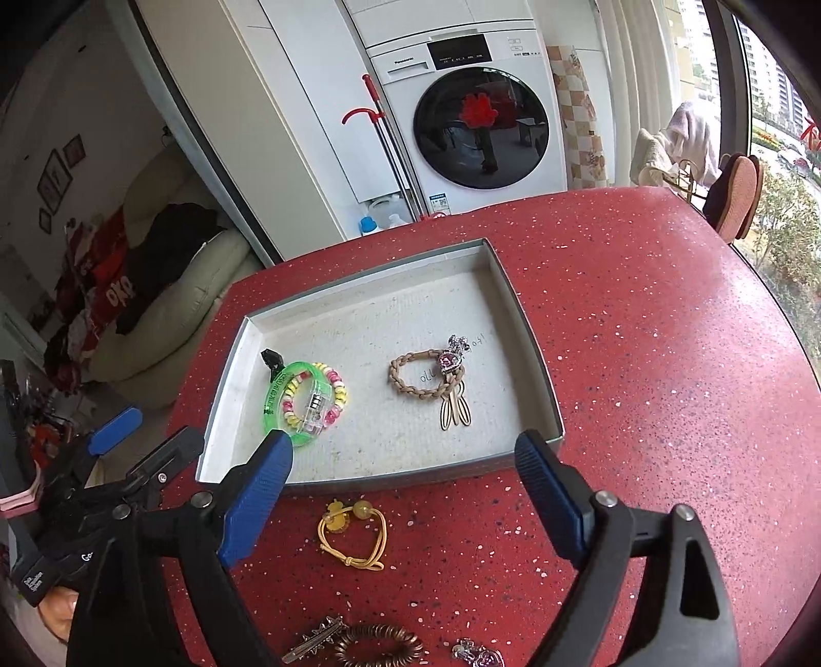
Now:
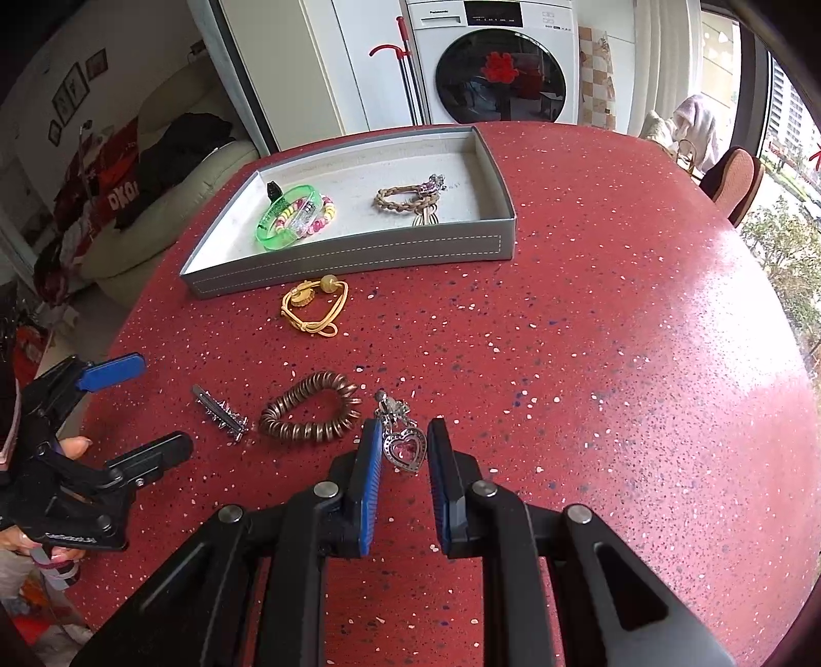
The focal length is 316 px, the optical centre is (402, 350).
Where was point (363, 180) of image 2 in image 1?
[369, 332]
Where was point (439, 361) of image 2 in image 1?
[490, 593]
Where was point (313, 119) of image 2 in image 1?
[299, 204]
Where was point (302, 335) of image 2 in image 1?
[348, 567]
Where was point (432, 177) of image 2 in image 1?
[452, 341]
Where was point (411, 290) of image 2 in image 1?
[453, 514]
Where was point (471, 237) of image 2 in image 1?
[514, 459]
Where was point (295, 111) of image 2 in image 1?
[278, 197]
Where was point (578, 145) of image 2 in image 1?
[596, 224]
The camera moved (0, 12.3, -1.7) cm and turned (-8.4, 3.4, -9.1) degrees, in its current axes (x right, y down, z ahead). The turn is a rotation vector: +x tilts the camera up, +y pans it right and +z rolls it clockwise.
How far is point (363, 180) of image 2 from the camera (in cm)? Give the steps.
In image 1: (369, 332)
Lens distortion: too large to triangulate
Depth ≈ 31.6 cm
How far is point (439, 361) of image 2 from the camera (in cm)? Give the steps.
In image 1: (490, 593)
Lens distortion: too large to triangulate
Depth ≈ 18.2 cm
